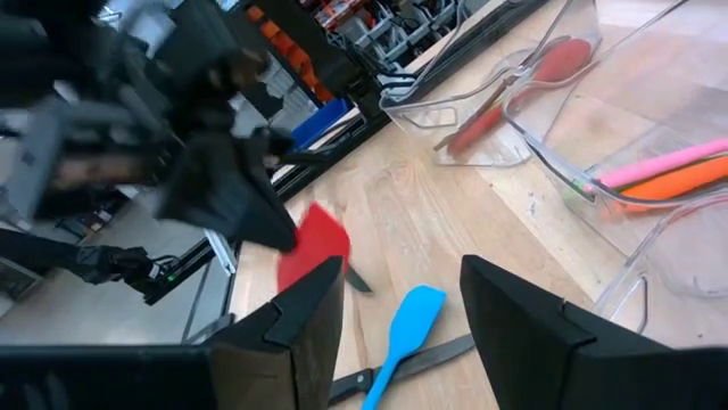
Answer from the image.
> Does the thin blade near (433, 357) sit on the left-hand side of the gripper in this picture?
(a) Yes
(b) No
(b)
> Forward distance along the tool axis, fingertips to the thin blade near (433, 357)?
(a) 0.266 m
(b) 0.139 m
(b)
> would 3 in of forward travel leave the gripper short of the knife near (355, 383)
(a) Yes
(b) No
(a)
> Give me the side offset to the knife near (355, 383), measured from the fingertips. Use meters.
Left by 0.020 m.
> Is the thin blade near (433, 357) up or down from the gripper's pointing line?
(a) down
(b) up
(a)
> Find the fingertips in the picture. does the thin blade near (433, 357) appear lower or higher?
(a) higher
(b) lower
(b)
